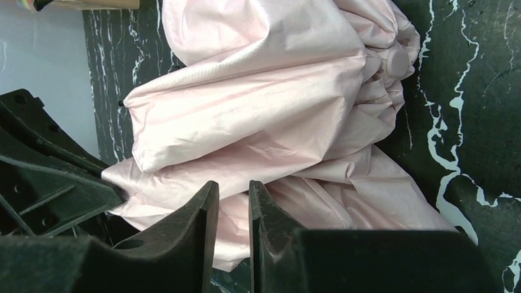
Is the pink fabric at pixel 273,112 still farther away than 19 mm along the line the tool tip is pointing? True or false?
true
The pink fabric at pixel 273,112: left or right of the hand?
right
